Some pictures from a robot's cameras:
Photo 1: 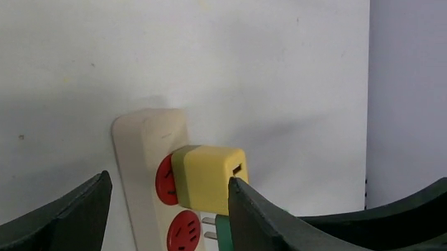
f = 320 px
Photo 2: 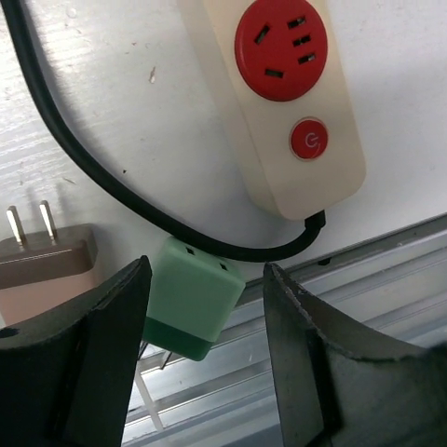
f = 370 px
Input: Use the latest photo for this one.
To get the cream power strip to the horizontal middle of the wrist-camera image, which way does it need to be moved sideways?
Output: left
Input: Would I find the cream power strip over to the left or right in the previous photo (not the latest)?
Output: left
